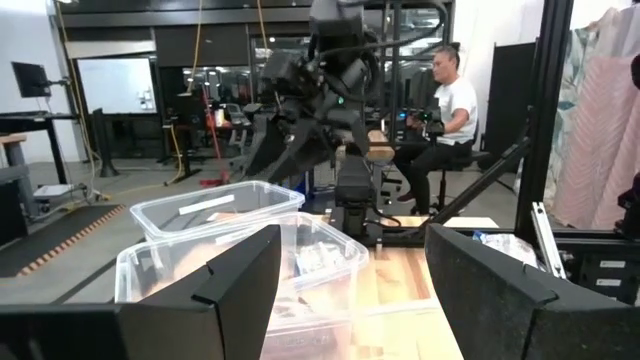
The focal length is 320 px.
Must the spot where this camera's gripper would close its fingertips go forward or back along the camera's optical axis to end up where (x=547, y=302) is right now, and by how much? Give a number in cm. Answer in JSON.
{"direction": "back", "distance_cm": 5.2}

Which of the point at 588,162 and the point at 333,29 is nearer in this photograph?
the point at 333,29

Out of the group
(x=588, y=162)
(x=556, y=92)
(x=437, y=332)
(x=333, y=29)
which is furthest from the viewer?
(x=588, y=162)

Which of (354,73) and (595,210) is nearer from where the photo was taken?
(354,73)

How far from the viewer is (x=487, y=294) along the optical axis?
7.2 centimetres

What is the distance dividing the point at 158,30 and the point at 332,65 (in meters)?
5.038

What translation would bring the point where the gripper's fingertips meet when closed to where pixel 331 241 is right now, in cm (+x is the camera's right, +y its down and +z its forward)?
(0.2, 6.5, 35.5)

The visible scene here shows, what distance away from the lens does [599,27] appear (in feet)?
8.652

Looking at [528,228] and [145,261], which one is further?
[528,228]

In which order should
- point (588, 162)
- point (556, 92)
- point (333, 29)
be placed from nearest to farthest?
1. point (333, 29)
2. point (556, 92)
3. point (588, 162)

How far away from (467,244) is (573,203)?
131.37 inches

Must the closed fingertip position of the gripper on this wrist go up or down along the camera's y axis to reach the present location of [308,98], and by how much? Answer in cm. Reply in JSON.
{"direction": "up", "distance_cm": 11.8}

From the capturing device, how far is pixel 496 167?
662 millimetres

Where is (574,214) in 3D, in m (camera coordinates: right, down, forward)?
(2.133, 0.270, 2.714)

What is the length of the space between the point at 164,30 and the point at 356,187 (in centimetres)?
487.4

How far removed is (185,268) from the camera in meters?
0.448

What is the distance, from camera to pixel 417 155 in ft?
8.009

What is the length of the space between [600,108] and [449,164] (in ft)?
4.237

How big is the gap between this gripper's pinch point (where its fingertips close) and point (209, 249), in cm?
40.7

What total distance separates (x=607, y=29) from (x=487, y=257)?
11.473 ft

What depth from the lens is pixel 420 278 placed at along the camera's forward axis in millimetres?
603

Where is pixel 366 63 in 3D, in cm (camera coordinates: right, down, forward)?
(5.6, -15.3, 41.5)

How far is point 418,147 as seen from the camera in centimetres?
238.8

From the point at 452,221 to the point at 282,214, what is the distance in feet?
1.681

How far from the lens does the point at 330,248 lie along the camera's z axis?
469 mm

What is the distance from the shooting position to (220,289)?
0.063m

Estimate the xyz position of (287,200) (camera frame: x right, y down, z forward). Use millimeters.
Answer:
(-66, 33, 600)
